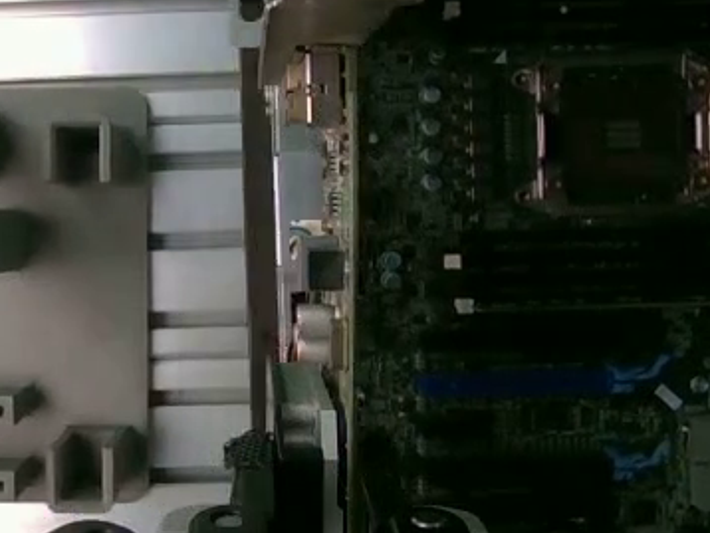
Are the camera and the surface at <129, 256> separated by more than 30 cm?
yep

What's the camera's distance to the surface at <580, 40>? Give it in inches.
14.9 in

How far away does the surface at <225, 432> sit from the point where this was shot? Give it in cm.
39.4 cm

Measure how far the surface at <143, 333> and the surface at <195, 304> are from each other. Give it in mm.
30 mm

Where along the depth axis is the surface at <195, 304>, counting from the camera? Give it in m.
0.390 m

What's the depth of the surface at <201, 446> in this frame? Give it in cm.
39.4 cm

